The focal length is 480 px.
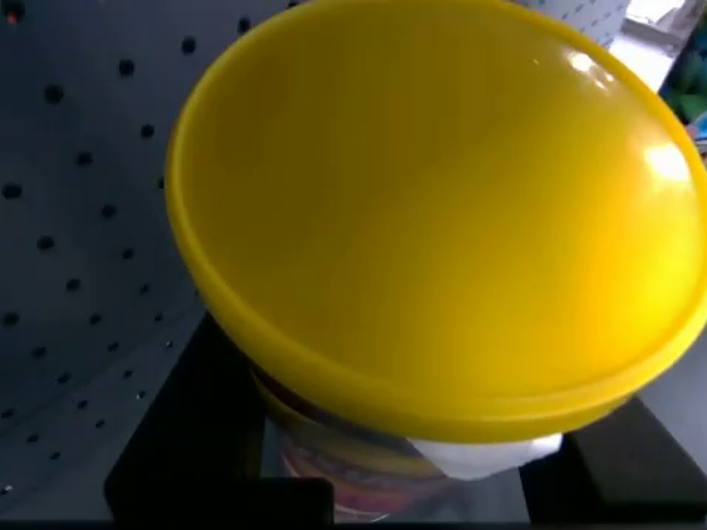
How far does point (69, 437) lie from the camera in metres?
0.25

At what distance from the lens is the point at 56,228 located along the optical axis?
7.83 inches

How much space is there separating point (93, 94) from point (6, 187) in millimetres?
48

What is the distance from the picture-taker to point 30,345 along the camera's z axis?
0.704 ft

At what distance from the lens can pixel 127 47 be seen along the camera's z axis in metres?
0.18

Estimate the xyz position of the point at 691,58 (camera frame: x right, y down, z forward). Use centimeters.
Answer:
(25.2, -15.4, 36.2)

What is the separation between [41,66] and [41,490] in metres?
0.21

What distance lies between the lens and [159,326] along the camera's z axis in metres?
0.26

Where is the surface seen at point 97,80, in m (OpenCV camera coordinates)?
(-0.099, -0.071, 0.183)

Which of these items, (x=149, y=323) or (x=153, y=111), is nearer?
(x=153, y=111)

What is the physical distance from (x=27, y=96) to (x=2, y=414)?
15.1 centimetres

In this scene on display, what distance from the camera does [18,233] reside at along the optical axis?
0.19m

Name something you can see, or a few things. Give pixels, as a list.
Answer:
- yellow lid (445,206)

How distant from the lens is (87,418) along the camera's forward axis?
256mm

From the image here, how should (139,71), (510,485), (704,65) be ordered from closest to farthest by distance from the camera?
(139,71), (510,485), (704,65)

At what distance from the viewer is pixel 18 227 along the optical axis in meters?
0.19

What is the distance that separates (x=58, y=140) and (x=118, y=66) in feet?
0.12
